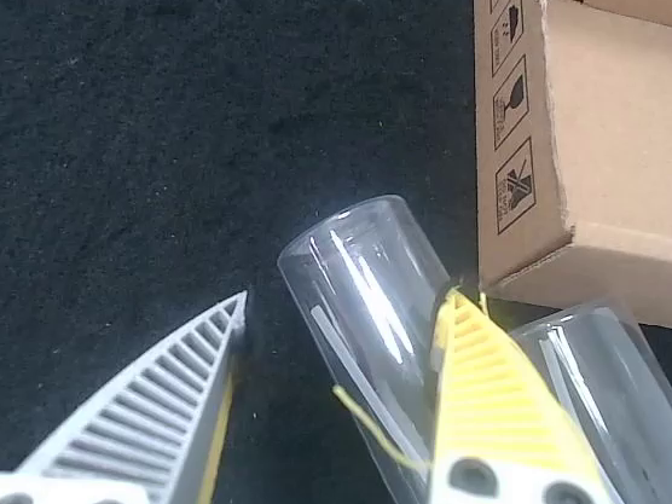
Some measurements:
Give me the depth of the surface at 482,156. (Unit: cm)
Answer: 20.6
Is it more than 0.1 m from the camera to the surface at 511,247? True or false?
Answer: True
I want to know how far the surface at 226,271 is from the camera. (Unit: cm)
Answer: 18.1
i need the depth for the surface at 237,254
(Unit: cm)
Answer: 18.4
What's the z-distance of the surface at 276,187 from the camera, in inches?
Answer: 7.7
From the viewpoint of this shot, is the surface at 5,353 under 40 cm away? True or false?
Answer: True
